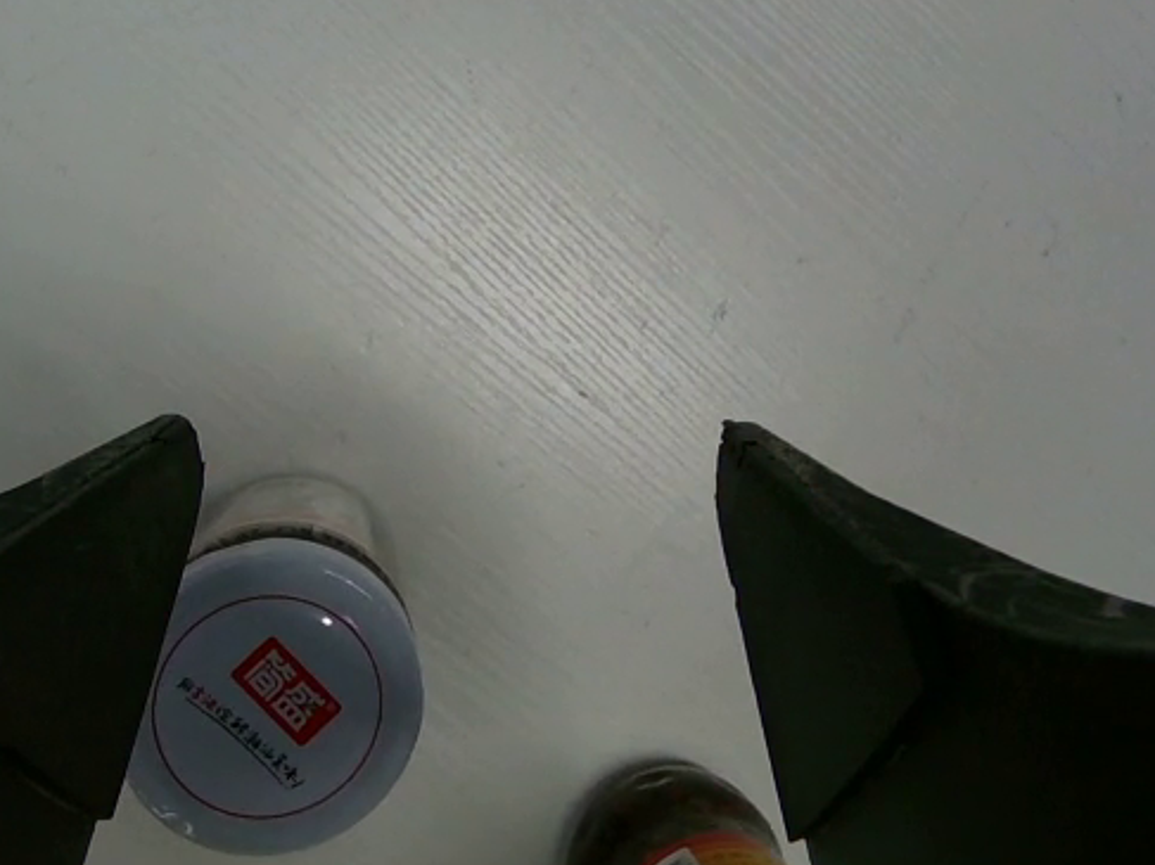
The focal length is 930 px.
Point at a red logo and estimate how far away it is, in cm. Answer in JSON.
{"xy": [271, 671], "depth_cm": 18.1}
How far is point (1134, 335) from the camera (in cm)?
32.1
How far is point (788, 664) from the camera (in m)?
0.11
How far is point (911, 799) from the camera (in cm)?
8.0
